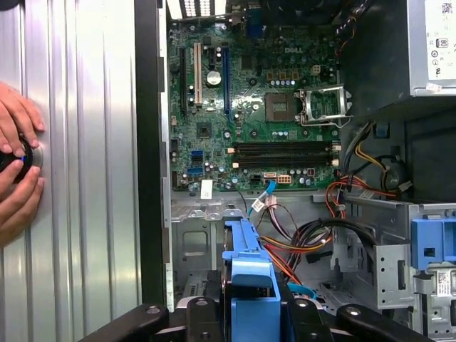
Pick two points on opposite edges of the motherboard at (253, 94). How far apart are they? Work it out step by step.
True size ≈ 22.4 cm
Edges: (253, 33), (255, 189)
Size in the image = √((255 − 253)² + (189 − 33)²) = 156 px
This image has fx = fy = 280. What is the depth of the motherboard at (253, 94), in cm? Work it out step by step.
Depth = focal length × true size ÷ size in the image = 280 × 22.4 ÷ 156 = 40.2 cm
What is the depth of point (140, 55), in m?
0.243
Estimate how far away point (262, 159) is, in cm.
39.8
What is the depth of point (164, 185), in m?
0.249
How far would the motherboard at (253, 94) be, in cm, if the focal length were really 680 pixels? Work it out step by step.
Depth = focal length × true size ÷ size in the image = 680 × 22.4 ÷ 156 = 97.6 cm
